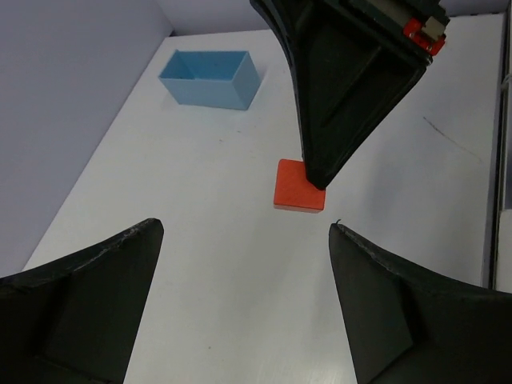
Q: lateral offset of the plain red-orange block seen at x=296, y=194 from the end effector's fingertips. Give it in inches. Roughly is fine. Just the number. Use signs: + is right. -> +1
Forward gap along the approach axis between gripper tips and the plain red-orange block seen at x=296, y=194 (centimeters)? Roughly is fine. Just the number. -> 4
